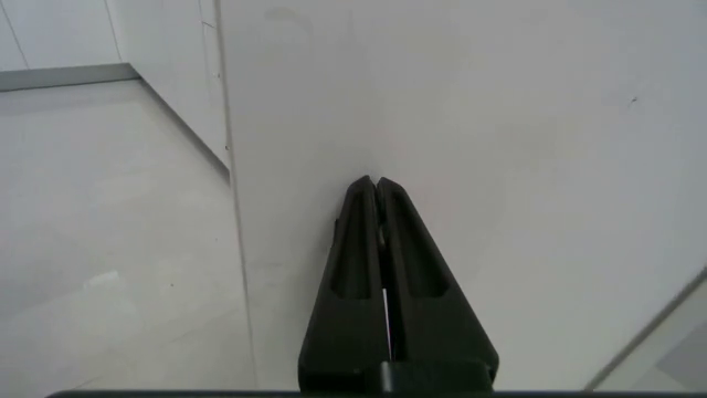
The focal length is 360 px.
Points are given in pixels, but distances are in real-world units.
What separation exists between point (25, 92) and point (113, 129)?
583mm

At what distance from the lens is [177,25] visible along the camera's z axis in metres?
1.15

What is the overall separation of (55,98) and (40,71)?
0.17 m

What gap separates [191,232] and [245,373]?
1.481 ft

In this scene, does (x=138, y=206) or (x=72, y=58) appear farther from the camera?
(x=72, y=58)

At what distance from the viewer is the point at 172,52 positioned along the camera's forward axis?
124.8 centimetres

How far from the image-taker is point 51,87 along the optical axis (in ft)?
5.47

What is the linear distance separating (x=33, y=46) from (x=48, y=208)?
103.2cm

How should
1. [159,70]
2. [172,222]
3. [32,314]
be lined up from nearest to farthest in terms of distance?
[32,314]
[172,222]
[159,70]

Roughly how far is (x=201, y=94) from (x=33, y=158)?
0.61 meters

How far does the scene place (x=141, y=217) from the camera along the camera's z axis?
40.59 inches

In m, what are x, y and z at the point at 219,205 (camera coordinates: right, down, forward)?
(-0.408, 0.027, 1.123)

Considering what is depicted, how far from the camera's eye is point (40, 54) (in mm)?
1595

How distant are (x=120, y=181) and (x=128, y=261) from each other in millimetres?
380

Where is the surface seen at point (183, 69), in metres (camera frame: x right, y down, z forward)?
(-0.564, -0.432, 1.219)

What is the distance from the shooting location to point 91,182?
1128 mm

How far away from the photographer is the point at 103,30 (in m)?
1.70

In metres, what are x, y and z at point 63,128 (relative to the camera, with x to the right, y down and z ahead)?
(-1.103, -0.260, 1.379)

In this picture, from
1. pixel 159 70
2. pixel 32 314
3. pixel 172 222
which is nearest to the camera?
pixel 32 314

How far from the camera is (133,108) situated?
5.236 ft

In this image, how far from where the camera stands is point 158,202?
1.09m

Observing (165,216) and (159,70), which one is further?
(159,70)
